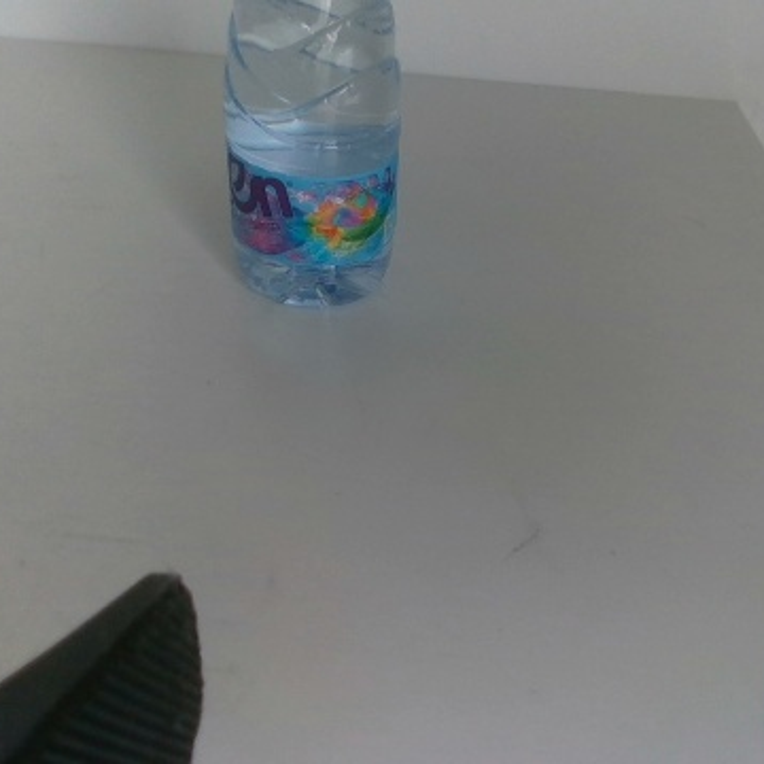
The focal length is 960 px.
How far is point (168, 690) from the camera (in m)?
0.107
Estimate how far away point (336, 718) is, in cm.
23.8
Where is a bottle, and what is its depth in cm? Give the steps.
Pixel: (313, 71)
Opposite edges: (228, 152), (395, 152)
Size in pixels = 395 - 228 = 167 px
True size: about 6.1 cm
Distance = focal length * true size / size in pixels = 960 * 6.1 / 167 = 35.1 cm
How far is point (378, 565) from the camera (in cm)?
28.0
